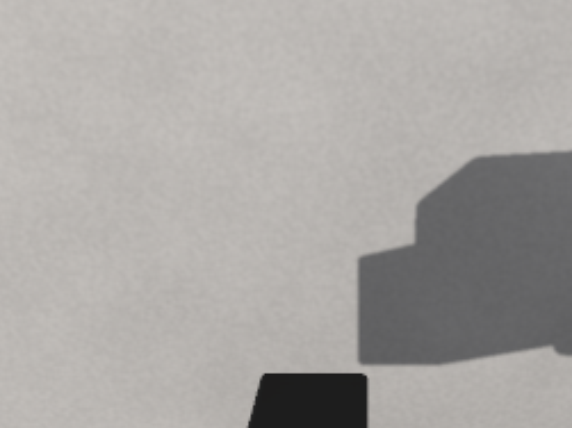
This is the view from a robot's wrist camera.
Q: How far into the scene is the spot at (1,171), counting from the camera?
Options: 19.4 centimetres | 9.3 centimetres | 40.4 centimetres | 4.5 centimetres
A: 9.3 centimetres
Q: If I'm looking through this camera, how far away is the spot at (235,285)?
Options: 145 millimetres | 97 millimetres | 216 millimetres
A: 97 millimetres
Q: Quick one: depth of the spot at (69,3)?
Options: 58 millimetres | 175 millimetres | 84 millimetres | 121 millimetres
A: 84 millimetres
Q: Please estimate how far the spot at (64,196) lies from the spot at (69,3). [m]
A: 0.021 metres
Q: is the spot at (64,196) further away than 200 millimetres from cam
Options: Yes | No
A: No
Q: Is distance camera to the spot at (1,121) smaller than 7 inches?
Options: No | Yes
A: Yes
